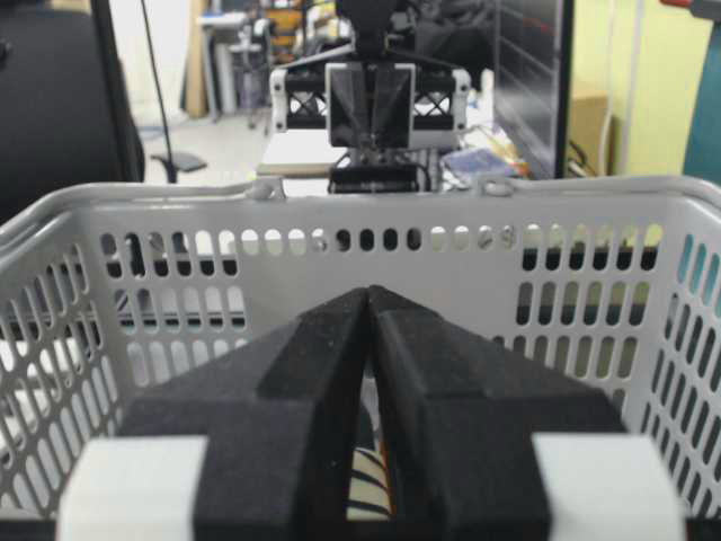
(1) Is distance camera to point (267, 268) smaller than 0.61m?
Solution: Yep
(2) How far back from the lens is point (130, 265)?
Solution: Around 0.384m
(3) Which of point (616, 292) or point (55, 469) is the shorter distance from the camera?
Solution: Point (55, 469)
